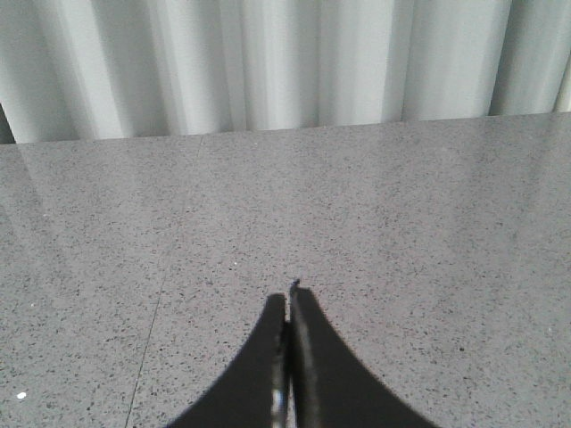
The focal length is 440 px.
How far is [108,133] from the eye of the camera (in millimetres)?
666

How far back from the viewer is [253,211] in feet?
1.596

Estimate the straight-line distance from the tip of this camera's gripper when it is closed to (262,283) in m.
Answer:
0.278

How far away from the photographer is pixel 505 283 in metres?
0.381

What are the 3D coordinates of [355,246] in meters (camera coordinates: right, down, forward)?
(0.071, 0.042, 0.428)

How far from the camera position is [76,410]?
29.8 centimetres

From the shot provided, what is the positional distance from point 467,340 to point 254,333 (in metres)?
0.293

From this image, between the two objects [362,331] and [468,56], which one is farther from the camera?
[468,56]

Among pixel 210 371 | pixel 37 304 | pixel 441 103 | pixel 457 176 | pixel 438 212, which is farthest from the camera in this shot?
pixel 441 103

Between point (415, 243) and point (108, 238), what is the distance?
0.310 m

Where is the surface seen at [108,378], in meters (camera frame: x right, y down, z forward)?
(-0.125, 0.125, 0.318)

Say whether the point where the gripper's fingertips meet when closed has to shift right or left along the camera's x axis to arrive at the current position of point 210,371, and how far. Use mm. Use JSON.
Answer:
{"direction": "left", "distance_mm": 55}

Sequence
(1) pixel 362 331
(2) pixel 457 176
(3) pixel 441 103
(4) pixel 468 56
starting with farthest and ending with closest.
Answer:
(3) pixel 441 103 > (4) pixel 468 56 > (2) pixel 457 176 > (1) pixel 362 331

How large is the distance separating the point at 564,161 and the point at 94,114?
2.112 ft

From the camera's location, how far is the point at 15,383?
1.041 feet

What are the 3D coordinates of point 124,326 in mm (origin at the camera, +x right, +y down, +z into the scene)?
(-127, 99, 356)

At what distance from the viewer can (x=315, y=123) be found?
69.5 cm

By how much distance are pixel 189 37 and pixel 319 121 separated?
0.230 metres

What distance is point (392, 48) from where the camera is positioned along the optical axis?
0.619 meters

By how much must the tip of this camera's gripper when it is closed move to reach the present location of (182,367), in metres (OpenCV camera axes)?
(-0.076, 0.088, 0.206)

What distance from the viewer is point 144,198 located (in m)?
0.519

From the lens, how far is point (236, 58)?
24.71 inches

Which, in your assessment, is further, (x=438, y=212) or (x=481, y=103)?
(x=481, y=103)

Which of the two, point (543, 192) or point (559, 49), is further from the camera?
point (559, 49)

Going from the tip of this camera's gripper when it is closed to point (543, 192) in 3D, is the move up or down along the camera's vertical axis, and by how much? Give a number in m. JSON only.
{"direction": "up", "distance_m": 0.045}

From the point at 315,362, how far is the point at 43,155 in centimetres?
64.9

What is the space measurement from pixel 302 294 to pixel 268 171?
45.3 centimetres
